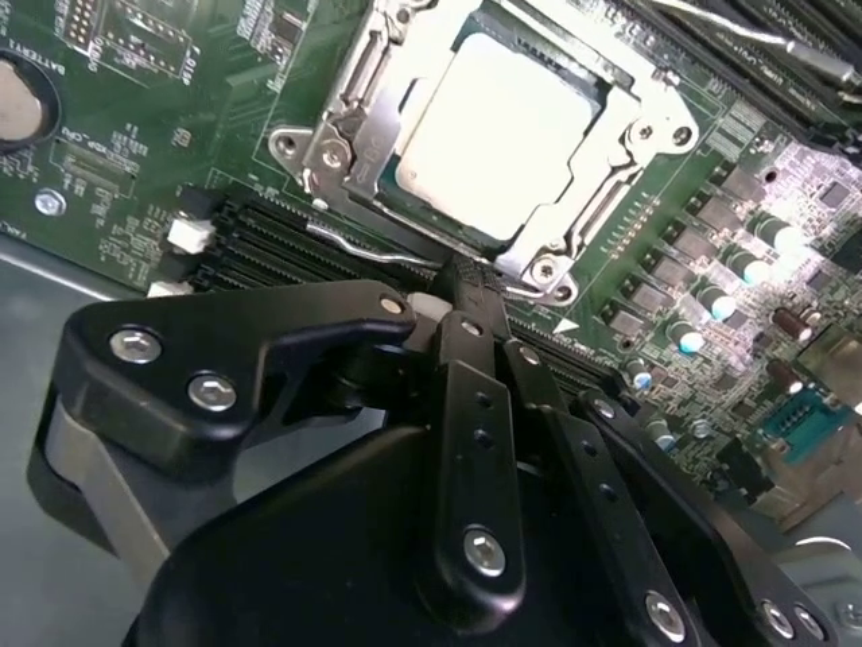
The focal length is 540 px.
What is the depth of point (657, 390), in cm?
19.2
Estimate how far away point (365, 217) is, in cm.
15.4
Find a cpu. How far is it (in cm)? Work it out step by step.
Location: (501, 128)
Opposite edges: (446, 215), (539, 65)
Size in the image = sqrt((539 - 446)^2 + (215 - 65)^2) = 176 px
Real size: about 4.4 cm
Depth = focal length * real size / size in the image = 540 * 4.4 / 176 = 13.5 cm
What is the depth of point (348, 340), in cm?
9.9
